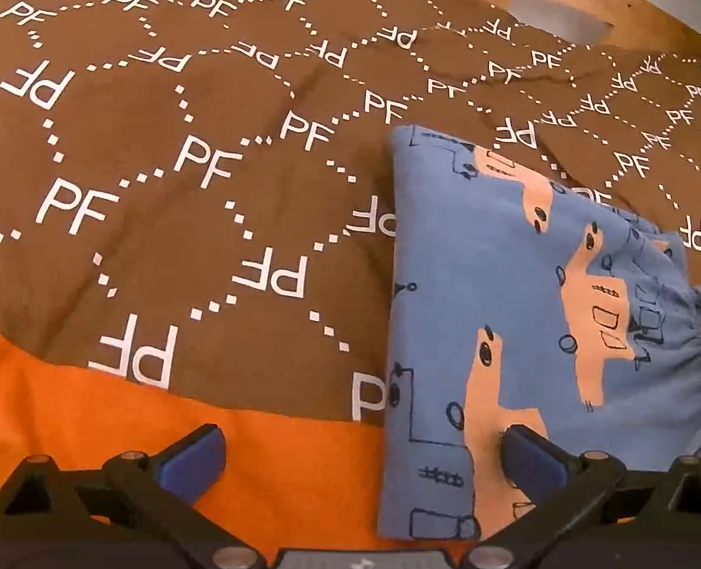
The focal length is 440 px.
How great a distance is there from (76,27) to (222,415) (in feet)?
0.739

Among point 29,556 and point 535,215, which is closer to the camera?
point 29,556

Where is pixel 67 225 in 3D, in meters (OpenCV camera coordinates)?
(-0.117, -0.027, 0.154)

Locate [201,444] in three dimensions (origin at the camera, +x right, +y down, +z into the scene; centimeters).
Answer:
(-4.2, 4.4, 11.2)

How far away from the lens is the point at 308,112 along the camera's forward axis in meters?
0.260

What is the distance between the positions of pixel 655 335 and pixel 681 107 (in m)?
0.328

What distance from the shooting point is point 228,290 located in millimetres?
178

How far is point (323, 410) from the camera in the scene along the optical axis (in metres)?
0.159

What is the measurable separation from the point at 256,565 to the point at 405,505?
0.259ft

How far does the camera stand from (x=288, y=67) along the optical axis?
0.267 metres

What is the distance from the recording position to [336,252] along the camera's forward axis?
0.210 metres

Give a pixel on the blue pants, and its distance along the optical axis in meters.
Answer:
(524,323), 0.159 meters

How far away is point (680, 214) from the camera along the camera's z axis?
259 mm

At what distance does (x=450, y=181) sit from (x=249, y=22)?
0.218 m

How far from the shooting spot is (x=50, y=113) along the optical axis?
15.7cm

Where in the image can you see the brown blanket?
(124, 153)

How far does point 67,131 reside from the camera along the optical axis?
0.533 feet

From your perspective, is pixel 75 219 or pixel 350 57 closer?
pixel 75 219

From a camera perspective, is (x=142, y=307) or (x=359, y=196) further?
(x=359, y=196)
